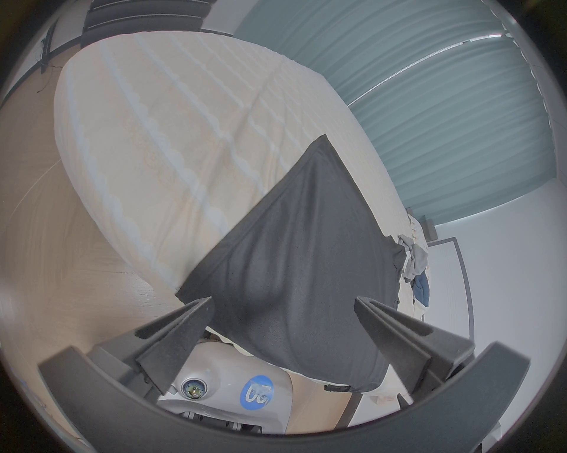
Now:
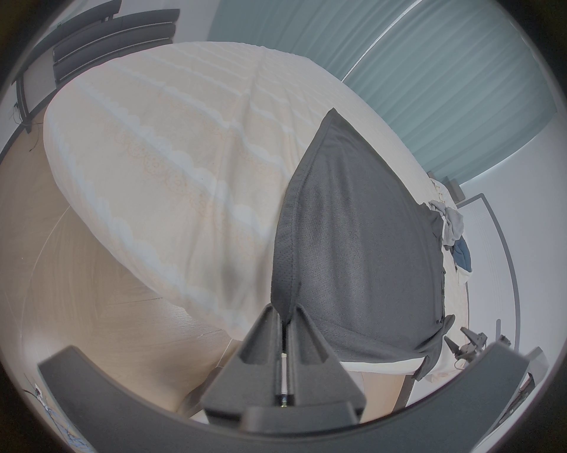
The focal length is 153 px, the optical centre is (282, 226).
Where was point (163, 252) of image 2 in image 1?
[144, 232]
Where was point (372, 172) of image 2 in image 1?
[343, 200]
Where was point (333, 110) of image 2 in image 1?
[324, 136]
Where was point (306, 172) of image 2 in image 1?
[277, 191]
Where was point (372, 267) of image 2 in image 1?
[317, 282]
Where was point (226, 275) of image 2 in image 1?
[190, 260]
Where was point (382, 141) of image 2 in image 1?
[367, 172]
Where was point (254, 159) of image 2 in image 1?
[235, 171]
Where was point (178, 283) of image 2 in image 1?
[151, 258]
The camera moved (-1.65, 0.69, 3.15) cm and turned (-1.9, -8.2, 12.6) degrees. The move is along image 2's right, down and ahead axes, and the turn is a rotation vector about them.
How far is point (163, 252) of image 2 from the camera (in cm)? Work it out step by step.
Match in image 1: (144, 232)
Lens distortion: too large to triangulate
Depth ≈ 9.0 cm
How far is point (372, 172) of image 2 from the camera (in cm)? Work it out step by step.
Match in image 1: (343, 200)
Lens distortion: too large to triangulate
Depth ≈ 27.5 cm
